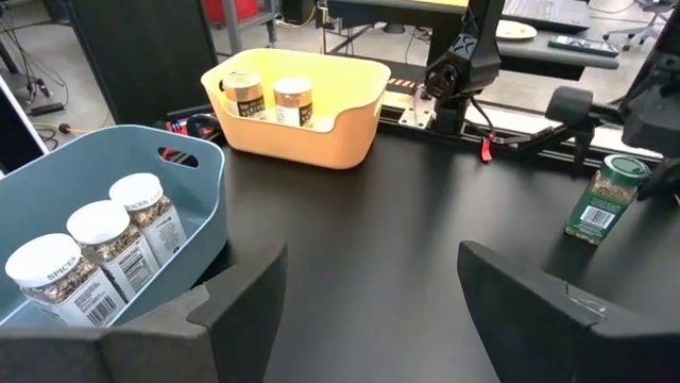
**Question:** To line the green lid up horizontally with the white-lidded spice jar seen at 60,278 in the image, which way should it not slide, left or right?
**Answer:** right

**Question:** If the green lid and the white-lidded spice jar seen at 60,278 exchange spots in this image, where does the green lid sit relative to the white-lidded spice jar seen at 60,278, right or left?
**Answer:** left

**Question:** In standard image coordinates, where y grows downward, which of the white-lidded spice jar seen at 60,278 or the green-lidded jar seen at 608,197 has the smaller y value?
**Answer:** the green-lidded jar

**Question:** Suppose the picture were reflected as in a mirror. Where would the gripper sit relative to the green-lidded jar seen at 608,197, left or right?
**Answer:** right

